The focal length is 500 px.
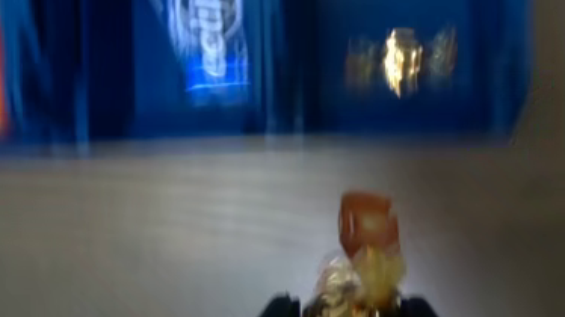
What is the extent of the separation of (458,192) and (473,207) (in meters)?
0.011

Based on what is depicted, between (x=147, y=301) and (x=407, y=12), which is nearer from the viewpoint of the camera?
(x=407, y=12)

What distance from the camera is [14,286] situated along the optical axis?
298mm

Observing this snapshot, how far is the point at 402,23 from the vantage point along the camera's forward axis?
252 millimetres

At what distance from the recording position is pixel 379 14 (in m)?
0.255

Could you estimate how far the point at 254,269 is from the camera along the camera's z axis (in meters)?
0.271

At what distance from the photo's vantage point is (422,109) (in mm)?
244

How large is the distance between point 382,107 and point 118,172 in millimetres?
149

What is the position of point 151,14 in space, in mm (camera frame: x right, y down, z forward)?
(-69, -78, 277)

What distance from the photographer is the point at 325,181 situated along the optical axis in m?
0.265

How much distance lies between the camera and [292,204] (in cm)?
26.8

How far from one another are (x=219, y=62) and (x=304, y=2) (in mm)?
51

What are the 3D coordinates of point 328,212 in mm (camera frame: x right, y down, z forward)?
(25, 28, 264)

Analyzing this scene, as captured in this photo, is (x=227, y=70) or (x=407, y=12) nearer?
(x=227, y=70)

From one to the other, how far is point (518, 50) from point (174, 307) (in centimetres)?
21.6

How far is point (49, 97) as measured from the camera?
0.222 m

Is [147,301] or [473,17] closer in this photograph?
[473,17]
